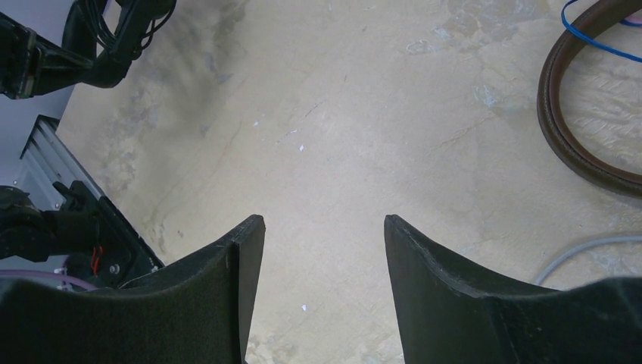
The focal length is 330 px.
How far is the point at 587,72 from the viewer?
24.6cm

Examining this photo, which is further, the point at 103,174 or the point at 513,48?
the point at 103,174

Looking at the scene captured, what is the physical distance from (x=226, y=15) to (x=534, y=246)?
43.2cm

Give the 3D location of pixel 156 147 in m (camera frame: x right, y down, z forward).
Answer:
(-0.242, -0.057, 0.463)

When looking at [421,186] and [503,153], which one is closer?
[503,153]

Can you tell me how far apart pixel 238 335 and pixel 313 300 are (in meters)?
0.235

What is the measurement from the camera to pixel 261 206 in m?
0.371

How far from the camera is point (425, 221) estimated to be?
28.9 cm

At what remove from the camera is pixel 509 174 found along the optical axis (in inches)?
10.37

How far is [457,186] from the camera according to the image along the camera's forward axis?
28.0 centimetres

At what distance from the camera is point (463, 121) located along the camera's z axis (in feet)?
0.928

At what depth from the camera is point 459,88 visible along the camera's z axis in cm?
28.7

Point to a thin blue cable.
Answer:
[582,36]

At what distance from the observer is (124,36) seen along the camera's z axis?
0.340 metres

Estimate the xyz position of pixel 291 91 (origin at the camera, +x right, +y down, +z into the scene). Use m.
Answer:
(-0.040, -0.107, 0.367)

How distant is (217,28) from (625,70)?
42.8cm

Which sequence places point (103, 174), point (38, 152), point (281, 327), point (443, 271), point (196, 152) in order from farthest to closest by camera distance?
point (38, 152) → point (103, 174) → point (196, 152) → point (281, 327) → point (443, 271)

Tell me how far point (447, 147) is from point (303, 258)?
6.97 inches
